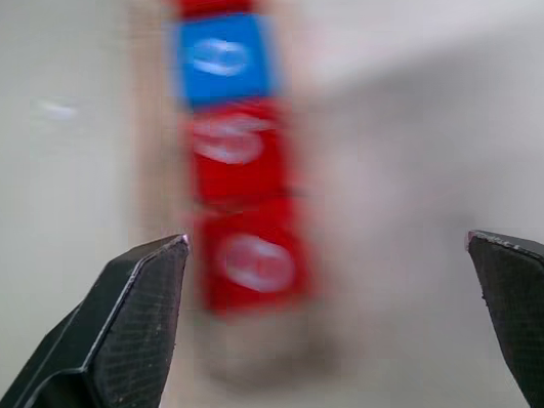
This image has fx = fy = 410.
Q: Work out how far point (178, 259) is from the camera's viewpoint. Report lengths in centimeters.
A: 9.6 centimeters
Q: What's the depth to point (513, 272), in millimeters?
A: 79 millimeters
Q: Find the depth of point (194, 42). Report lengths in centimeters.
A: 13.8 centimeters
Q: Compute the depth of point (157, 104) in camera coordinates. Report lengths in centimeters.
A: 13.7 centimeters
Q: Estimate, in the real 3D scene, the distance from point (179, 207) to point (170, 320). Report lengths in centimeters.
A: 4.8 centimeters
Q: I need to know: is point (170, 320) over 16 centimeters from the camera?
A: No
